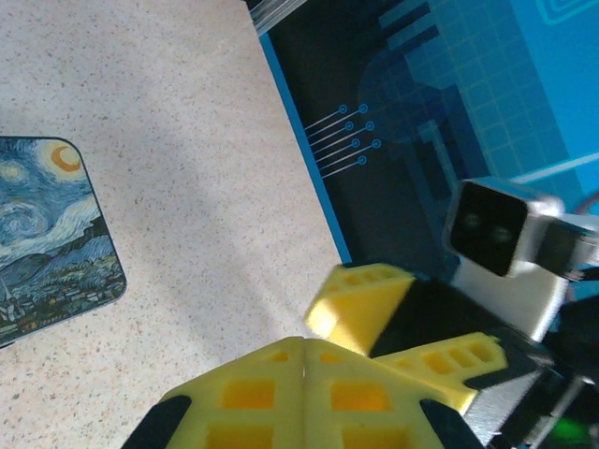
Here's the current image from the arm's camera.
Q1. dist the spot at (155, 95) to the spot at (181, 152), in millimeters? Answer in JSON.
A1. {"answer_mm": 77}

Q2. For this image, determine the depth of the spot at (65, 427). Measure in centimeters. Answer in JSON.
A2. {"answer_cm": 27.9}

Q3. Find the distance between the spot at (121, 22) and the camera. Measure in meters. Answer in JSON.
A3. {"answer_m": 0.451}

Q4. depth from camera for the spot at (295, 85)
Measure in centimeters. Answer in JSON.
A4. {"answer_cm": 78.2}

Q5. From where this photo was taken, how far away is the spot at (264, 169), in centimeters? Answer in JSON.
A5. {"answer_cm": 60.4}

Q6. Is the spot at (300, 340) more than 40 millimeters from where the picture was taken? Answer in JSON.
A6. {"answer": true}

